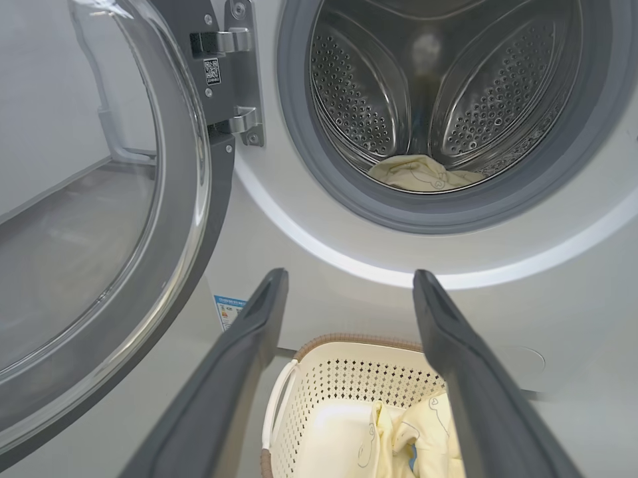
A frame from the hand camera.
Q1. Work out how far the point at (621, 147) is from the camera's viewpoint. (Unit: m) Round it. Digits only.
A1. 0.28

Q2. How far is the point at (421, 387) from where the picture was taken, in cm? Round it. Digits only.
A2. 49

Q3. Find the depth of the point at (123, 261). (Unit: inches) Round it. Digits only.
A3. 11

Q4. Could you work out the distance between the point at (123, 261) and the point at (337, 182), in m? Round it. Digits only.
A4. 0.22

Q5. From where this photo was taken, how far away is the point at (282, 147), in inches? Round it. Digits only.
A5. 14

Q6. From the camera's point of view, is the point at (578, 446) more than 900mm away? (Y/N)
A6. N

